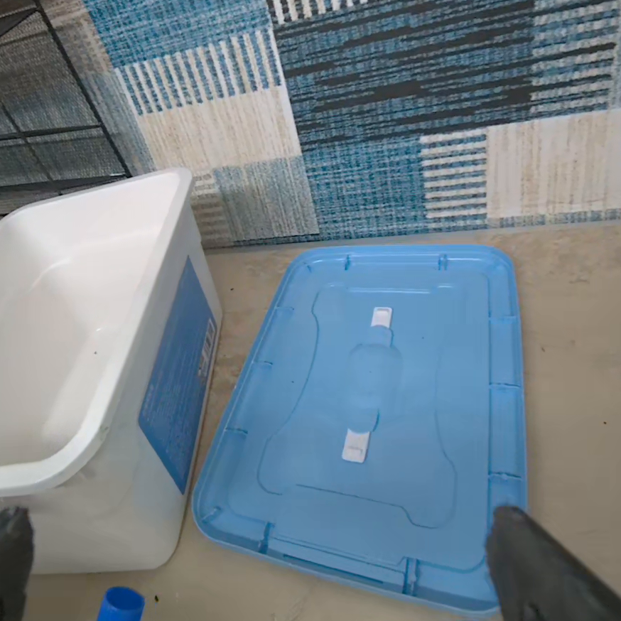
Camera's view: is leftward or rightward the way to push the blue lid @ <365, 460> so it ends up touching the blue cap @ <123, 602>?
Leftward
If the blue cap @ <123, 602> were pushed sideways until it fit snugly against the blue lid, which way would it travel in the photo, left or right?
Right
If the blue lid were put where the blue cap @ <123, 602> is and the blue cap @ <123, 602> where the blue lid is, would the blue cap @ <123, 602> be moving away from the camera?
Yes
